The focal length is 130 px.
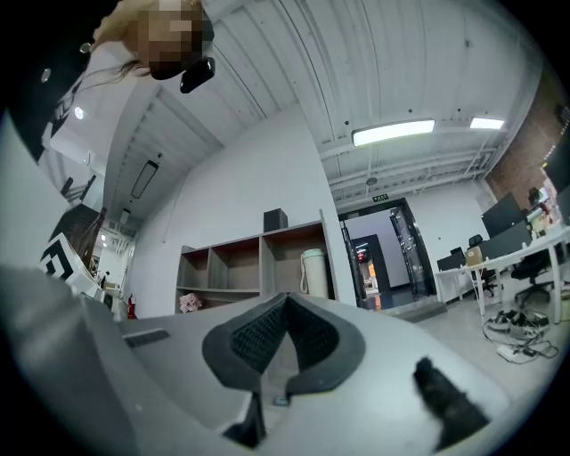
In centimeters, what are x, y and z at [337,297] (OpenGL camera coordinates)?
(14.3, -20.1, -35.0)

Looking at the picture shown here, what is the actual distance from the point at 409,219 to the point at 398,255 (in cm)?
95.1

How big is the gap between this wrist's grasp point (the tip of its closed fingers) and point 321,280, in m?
0.375

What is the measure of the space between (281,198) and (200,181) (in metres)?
1.284

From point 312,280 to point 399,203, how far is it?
3.653 meters

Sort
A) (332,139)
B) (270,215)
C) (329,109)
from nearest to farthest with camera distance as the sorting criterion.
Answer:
(270,215)
(329,109)
(332,139)

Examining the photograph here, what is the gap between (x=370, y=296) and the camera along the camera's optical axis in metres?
2.895

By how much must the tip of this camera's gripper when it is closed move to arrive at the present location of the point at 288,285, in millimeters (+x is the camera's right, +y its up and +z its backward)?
(6, -189, -437)

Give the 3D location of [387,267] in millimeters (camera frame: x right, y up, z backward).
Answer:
(2531, -1002, -2892)

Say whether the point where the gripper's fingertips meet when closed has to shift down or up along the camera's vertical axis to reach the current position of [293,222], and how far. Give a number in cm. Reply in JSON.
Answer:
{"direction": "up", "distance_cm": 8.3}

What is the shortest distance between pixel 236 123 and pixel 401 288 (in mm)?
4692

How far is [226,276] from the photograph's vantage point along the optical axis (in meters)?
0.671

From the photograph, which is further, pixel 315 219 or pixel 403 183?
pixel 403 183

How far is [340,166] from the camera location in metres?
2.145

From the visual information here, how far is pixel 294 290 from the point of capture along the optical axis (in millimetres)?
525

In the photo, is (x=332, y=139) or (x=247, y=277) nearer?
(x=247, y=277)

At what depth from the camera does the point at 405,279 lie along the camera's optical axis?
2.585 metres

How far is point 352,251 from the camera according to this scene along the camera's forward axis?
344.1cm

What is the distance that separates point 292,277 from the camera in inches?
21.64

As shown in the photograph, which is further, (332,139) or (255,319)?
(332,139)

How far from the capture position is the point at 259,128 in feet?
4.329

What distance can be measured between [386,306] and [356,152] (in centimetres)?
316.1

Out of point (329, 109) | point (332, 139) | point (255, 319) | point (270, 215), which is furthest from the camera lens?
point (332, 139)

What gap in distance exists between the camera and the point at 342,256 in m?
0.500

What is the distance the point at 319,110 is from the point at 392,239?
3.426m

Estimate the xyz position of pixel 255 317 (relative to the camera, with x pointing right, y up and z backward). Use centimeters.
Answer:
(-2.0, -5.3, -6.9)

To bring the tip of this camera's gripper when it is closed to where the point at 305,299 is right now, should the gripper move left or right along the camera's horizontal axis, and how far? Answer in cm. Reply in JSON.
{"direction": "right", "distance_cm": 2.1}
